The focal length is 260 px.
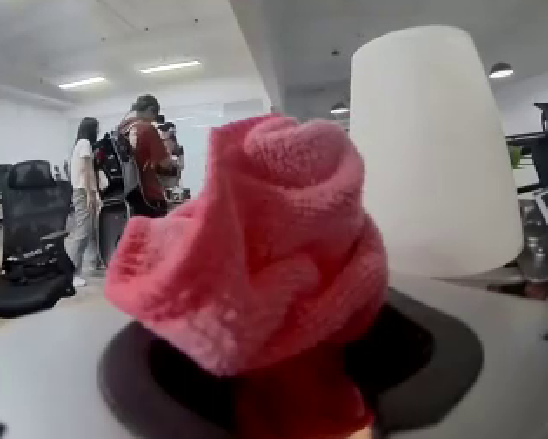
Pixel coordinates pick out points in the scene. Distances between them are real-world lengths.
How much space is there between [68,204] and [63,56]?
4717mm

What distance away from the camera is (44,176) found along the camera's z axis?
4.437 feet

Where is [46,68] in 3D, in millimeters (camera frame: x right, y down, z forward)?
(-4560, -2550, 3610)

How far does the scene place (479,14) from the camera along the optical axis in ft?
9.54

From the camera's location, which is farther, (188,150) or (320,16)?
(188,150)

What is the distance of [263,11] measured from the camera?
1636 millimetres

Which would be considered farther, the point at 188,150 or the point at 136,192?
the point at 188,150

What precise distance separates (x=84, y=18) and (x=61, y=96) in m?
1.97

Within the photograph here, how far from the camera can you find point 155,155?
64.93 inches

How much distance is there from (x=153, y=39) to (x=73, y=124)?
8.348 ft

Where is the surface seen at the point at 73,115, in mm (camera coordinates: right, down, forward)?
(-4324, -1905, 4526)

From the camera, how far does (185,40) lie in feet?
13.29

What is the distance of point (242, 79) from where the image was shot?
4923mm

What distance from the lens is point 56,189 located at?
1391 millimetres

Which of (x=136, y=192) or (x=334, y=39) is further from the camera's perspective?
(x=334, y=39)

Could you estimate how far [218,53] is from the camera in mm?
4447

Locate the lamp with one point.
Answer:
[434, 155]

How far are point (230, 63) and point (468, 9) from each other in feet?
15.56
